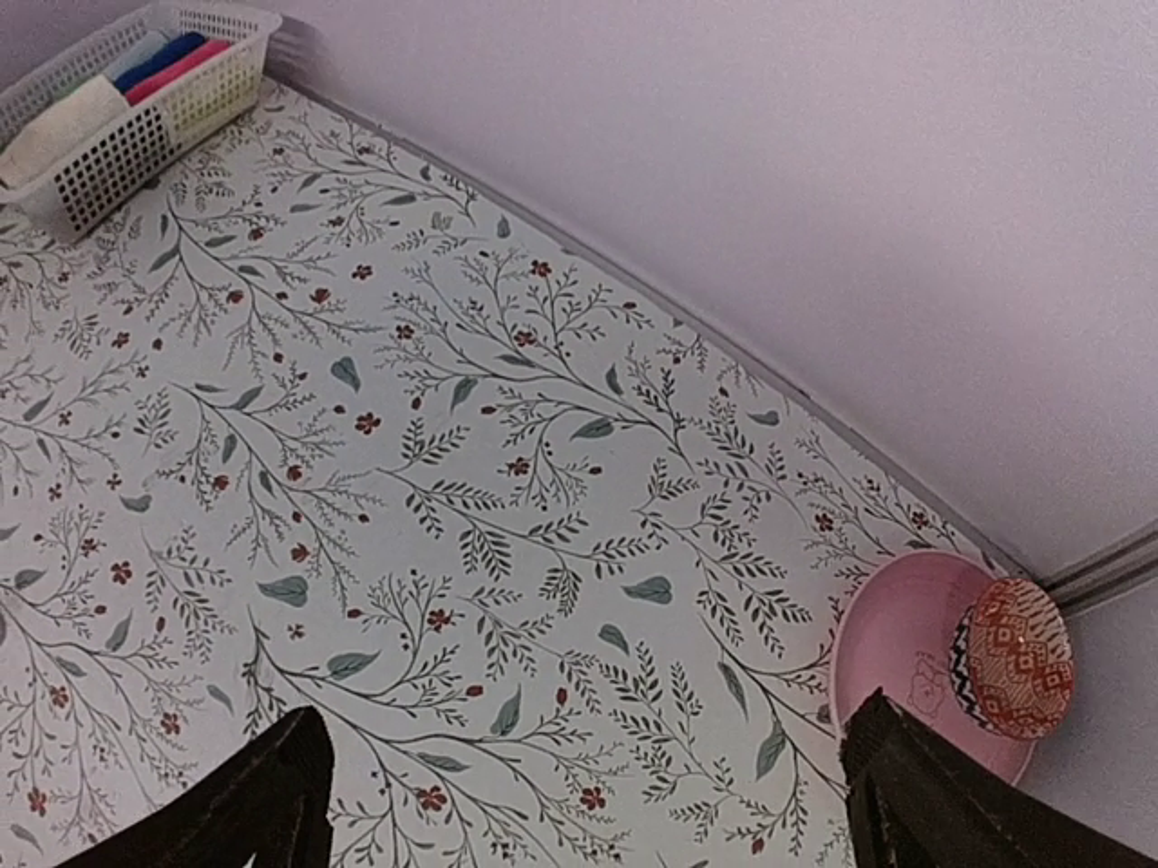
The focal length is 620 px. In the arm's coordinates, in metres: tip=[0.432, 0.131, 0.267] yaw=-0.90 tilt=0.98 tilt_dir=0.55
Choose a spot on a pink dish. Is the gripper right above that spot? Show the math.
Pink dish: pixel (898, 660)
Where the gripper would land: (513, 756)
Error right in the picture ~ 0.259 m
Error up in the picture ~ 0.043 m
Picture right, in the arm's axes = (cos(yaw), sin(yaw)) = (cos(-0.90), sin(-0.90)) = (0.622, -0.783)
Picture up, in the arm's axes = (-sin(yaw), cos(yaw)) = (0.783, 0.622)
Move = error right * picture right + error up * picture up = 0.259 * (0.622, -0.783) + 0.043 * (0.783, 0.622) = (0.195, -0.176) m
New position = tip + move = (0.432, 0.131) + (0.195, -0.176) = (0.627, -0.045) m
Length of the move = sqrt(0.195**2 + (-0.176)**2) = 0.263 m
Lined up (within 0.02 m)? 0.263 >= 0.02, so no
